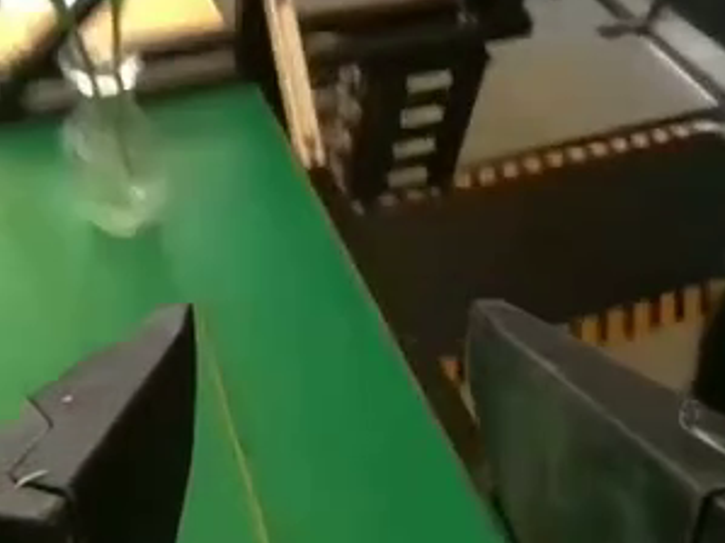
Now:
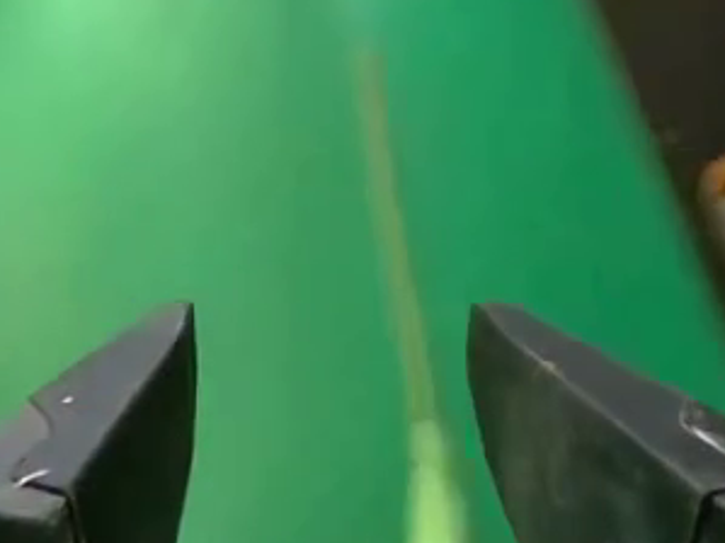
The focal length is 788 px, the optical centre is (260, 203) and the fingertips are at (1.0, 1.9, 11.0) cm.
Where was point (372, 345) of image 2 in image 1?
[228, 518]
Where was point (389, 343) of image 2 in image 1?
[239, 514]
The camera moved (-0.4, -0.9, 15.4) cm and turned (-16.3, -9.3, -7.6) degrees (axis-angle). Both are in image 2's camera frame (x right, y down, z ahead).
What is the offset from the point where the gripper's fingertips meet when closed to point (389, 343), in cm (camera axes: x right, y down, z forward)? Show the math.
Same point in image 1: (239, 514)
Lens distortion: small
Corrected for the turn = (239, 514) rotated by (16.3, 9.3, 7.6) degrees = (341, 280)
Disparity in y = 280 − 343 = -63 px
Pixels from centre = 280 − 203 = 77 px
Depth = (focal length × move down − pixels from centre × move ahead) ÷ disparity = (788 × (-0.9) − 77 × 15.4) ÷ (-63) = (-709.2 − 1185.8) ÷ (-63) = -1895 ÷ (-63) = 30.1 cm
Right of the camera = (x − centre x) × depth ÷ focal length = (389 − 260) × 30.1 ÷ 788 = 4.9 cm
Down from the camera = (y − centre y) × depth ÷ focal length = (343 − 203) × 30.1 ÷ 788 = 5.3 cm
Offset = (right, down, depth) − fingertips = (4.9, 5.3, 30.1) − (1.0, 1.9, 11.0) = (3.9, 3.4, 19.1) cm
Between the fingers? no
